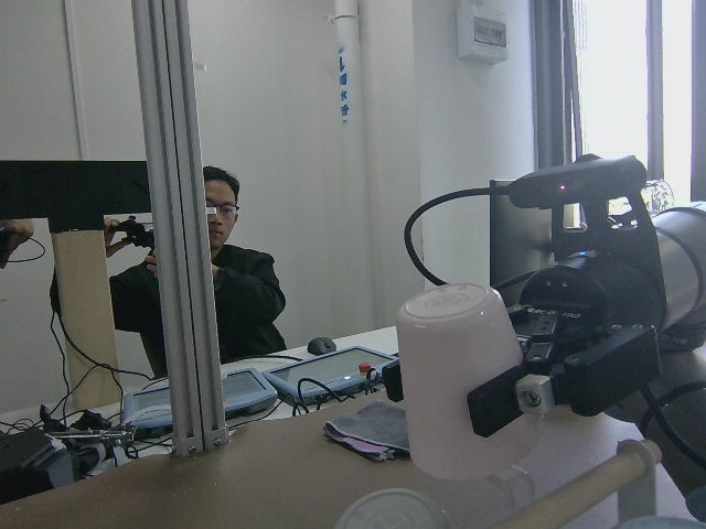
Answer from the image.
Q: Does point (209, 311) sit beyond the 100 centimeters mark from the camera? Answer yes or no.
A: no
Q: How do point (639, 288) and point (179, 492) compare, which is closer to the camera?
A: point (639, 288)
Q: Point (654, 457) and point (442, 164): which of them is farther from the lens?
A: point (442, 164)
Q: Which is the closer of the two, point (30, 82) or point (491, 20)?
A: point (30, 82)
